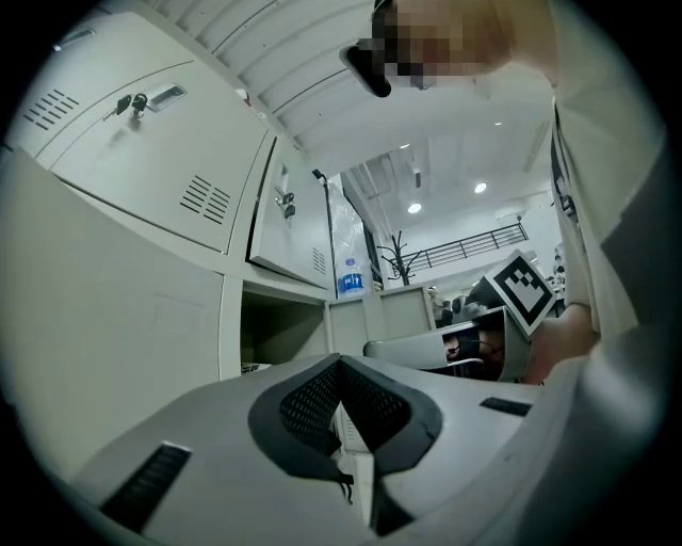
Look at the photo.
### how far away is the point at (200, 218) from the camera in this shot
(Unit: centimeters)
16.9 cm.

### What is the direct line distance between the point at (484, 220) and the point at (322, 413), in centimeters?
approx 714.0 cm

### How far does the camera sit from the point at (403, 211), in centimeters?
Approximately 525.9 cm.

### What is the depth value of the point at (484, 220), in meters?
The depth is 4.551 m.

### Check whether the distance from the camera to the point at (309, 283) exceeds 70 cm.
no

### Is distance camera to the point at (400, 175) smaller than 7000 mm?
yes

